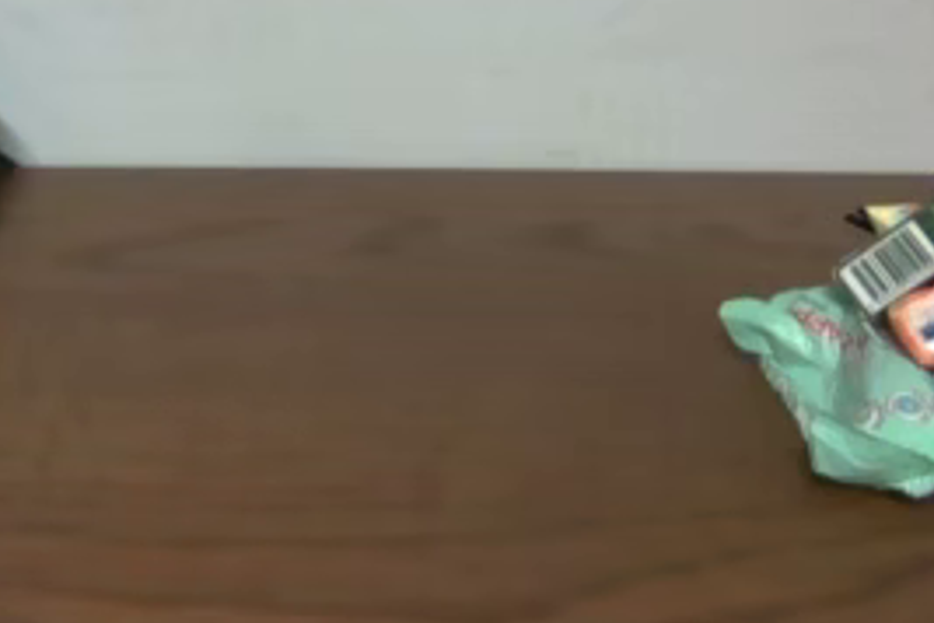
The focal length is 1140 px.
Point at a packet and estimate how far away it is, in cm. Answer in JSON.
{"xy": [890, 432], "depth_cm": 36.7}
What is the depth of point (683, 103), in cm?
59.1
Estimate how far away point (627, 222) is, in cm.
56.0
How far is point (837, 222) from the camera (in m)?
0.560
